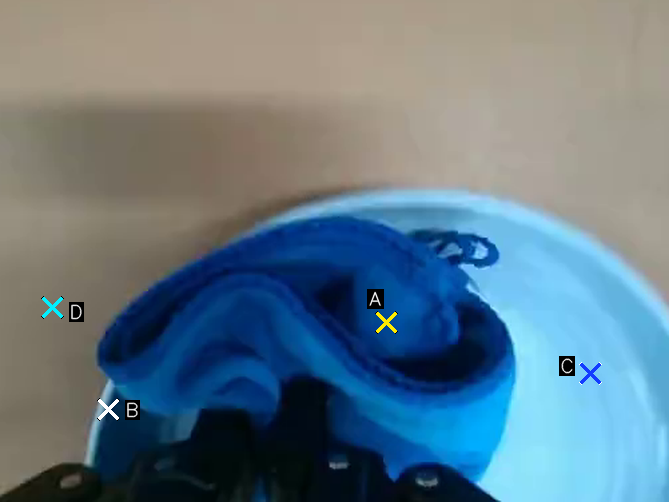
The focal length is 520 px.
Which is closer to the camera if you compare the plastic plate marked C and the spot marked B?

Closer: the spot marked B

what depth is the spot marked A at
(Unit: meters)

Roughly 0.142 meters.

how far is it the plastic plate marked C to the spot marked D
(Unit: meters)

0.180 meters

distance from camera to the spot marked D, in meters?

Looks like 0.167 meters.

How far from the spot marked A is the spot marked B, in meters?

My estimate is 0.087 meters.

